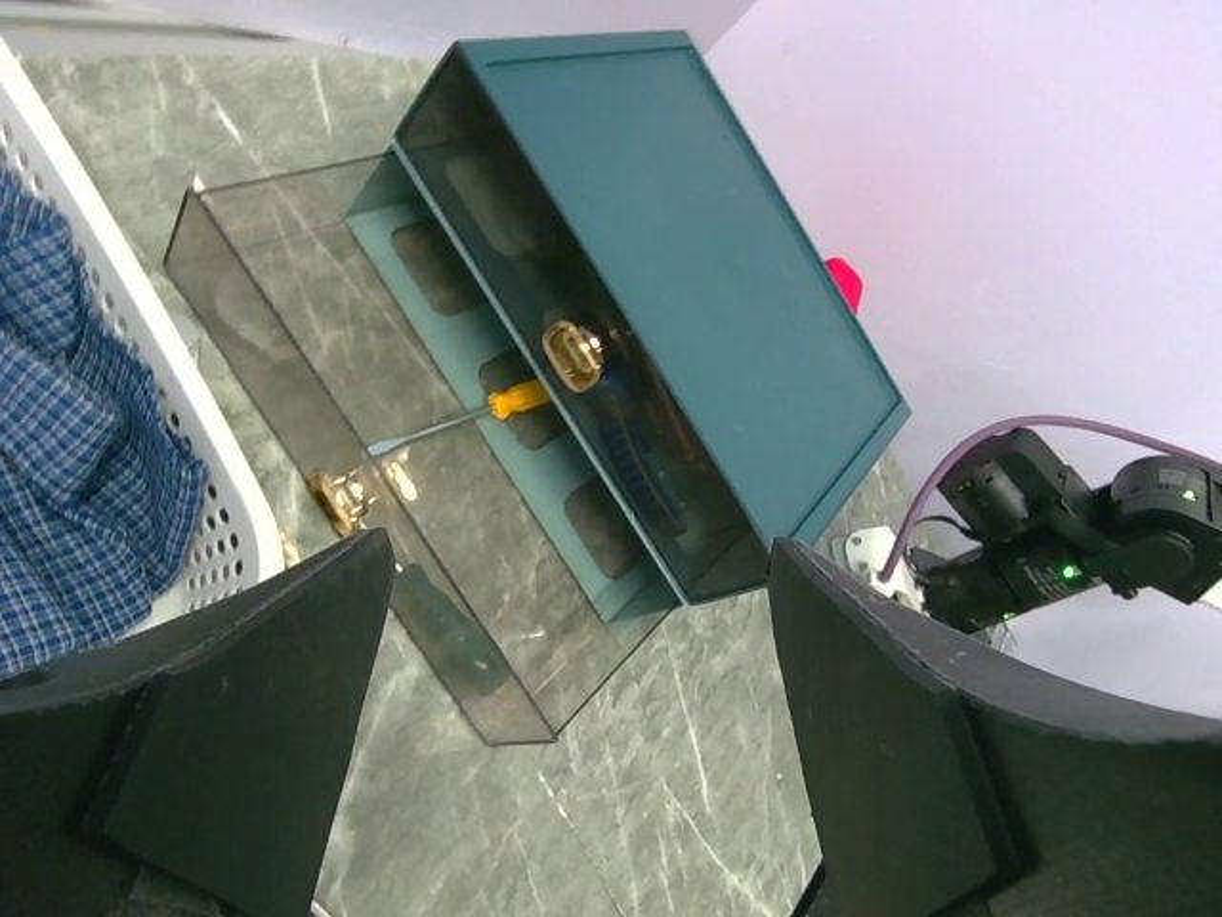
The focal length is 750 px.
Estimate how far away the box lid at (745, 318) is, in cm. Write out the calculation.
True size ≈ 32.2 cm
Edge pixels: (570, 39), (852, 489)
Size in the image = √((852 − 570)² + (489 − 39)²) = 531 px
Depth = focal length × true size ÷ size in the image = 750 × 32.2 ÷ 531 = 45.5 cm
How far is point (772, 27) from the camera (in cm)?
80.9
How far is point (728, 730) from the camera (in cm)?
56.2
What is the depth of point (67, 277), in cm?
31.5
